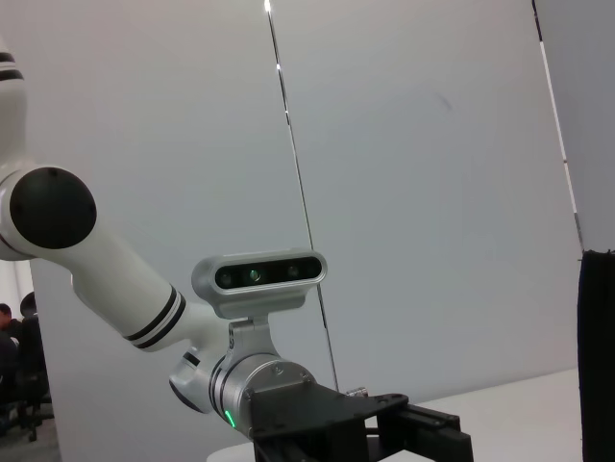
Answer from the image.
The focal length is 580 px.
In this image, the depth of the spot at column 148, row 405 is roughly eighty-four centimetres.
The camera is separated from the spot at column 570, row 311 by eighty-eight centimetres.
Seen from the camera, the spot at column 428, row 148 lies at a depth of eighty-seven centimetres.
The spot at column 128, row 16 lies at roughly eighty-six centimetres from the camera.
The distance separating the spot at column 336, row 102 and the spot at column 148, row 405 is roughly fifty-two centimetres.
